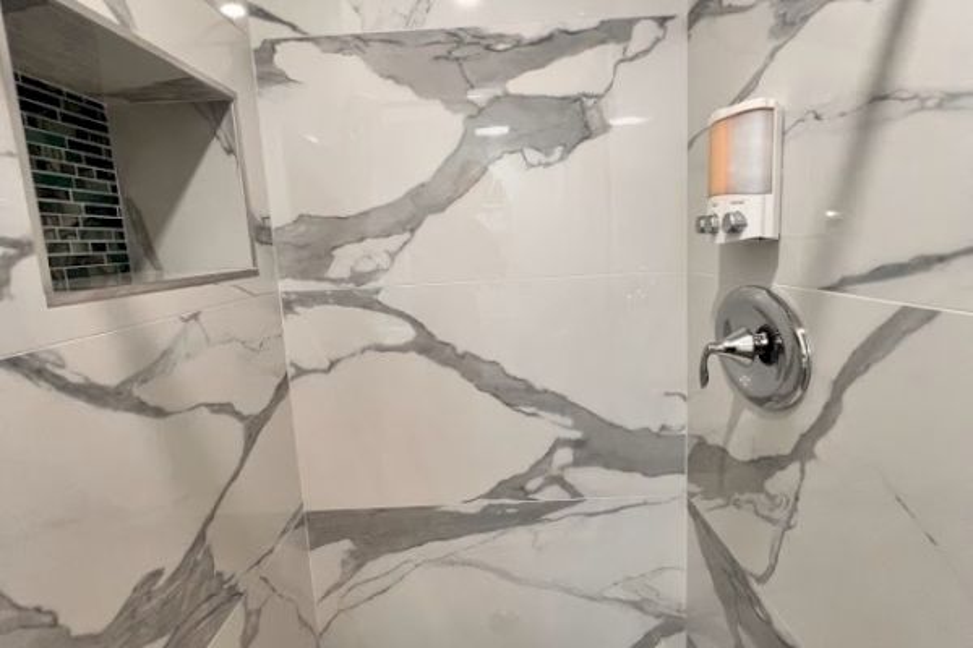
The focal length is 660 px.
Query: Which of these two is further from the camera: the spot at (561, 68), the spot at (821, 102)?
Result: The spot at (561, 68)
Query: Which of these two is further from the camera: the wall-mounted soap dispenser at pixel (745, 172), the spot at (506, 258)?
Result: The spot at (506, 258)
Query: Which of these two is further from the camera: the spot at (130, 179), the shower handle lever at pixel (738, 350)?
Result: The spot at (130, 179)
